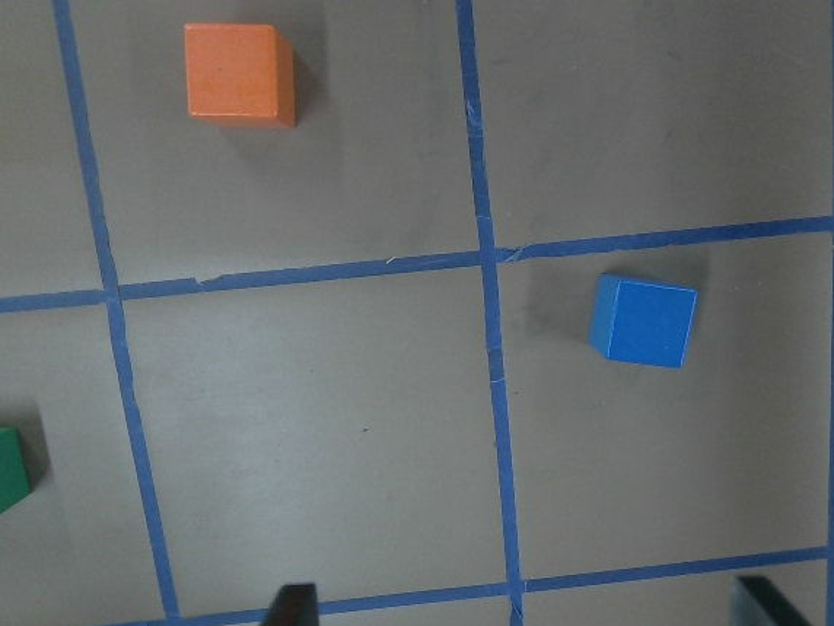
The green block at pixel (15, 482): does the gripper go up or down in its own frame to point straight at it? Down.
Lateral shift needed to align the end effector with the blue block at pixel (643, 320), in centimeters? Right by 9.2cm.
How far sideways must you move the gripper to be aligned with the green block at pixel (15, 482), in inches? Left by 12.3in.
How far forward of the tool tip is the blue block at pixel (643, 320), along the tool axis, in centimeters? 25.6cm.
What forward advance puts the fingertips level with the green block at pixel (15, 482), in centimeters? 27.9cm.
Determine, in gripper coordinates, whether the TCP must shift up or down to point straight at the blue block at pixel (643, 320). Up.
